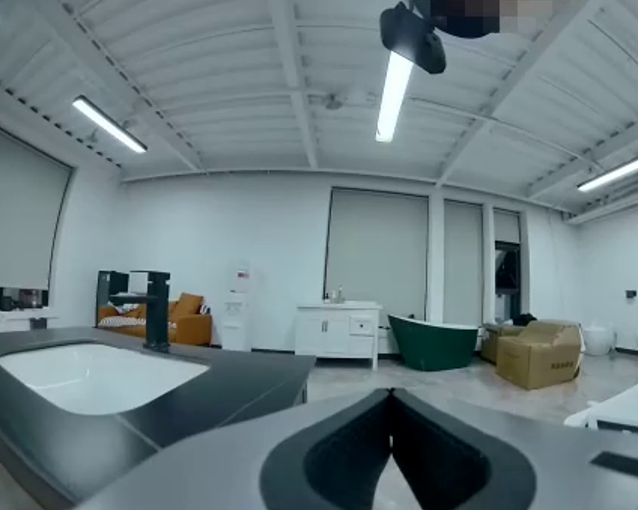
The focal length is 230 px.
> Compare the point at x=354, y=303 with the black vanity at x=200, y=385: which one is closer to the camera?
The black vanity at x=200, y=385 is closer.
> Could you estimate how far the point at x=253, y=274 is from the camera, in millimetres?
I'd say 3393 mm.
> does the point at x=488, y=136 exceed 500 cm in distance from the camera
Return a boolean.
false
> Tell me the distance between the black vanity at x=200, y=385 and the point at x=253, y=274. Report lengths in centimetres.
Around 315.7 cm.
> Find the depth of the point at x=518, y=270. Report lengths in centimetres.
302.8 cm.
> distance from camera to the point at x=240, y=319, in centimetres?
Approximately 298.8 cm.
